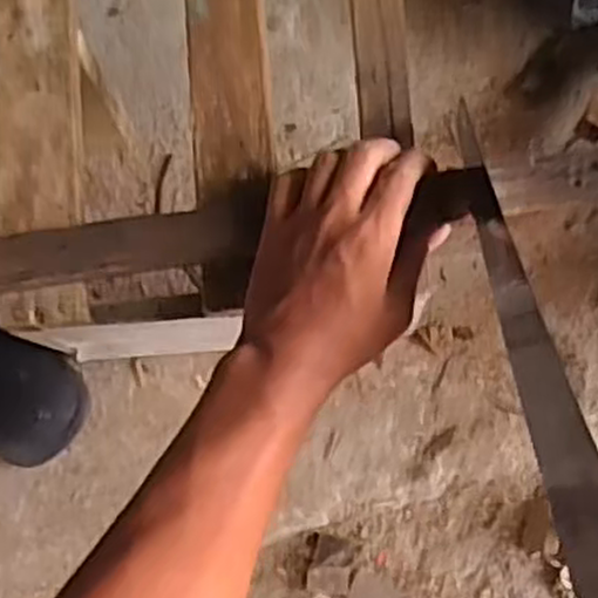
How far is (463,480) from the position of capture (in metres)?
0.675

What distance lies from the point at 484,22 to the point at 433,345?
0.848 ft

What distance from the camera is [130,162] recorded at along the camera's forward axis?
0.713m

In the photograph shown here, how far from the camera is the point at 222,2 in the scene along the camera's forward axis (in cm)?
54.1

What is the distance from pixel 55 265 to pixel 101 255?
1.02 inches

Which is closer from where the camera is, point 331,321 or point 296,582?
point 331,321

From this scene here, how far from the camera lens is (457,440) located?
0.667 m

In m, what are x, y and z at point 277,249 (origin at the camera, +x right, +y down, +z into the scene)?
(-0.011, -0.026, 0.476)

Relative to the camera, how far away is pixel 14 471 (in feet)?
2.206

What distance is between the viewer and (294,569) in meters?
0.684

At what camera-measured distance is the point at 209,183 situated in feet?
1.723

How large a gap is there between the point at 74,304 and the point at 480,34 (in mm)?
391

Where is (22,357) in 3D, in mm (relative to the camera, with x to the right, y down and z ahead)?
(-181, 38, 586)

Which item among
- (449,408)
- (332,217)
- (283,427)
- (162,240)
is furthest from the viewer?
(449,408)

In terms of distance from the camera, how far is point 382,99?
1.746 ft

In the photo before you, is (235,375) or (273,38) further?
(273,38)

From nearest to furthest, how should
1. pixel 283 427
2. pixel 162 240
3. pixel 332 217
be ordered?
1. pixel 283 427
2. pixel 332 217
3. pixel 162 240

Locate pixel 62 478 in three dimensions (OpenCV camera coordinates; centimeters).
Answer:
(-17.9, 13.7, 67.5)

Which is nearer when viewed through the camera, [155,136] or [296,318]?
[296,318]

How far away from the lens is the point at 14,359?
22.95 inches

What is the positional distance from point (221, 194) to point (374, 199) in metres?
0.101

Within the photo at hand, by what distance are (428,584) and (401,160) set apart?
35.6cm

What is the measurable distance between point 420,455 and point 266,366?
0.264 m
